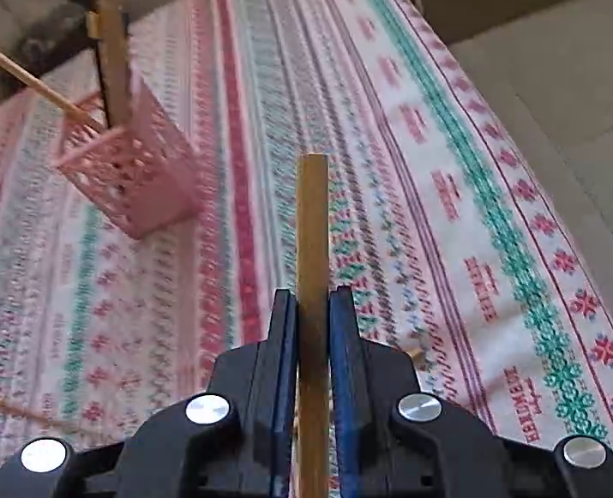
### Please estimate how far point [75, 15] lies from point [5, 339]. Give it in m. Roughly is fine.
Just about 0.81 m.

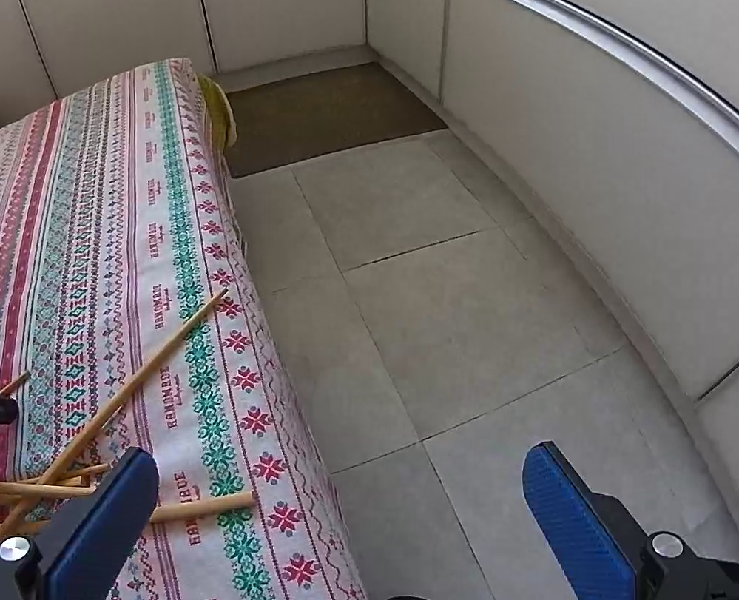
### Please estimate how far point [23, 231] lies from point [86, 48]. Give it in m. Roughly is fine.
Just about 0.74 m.

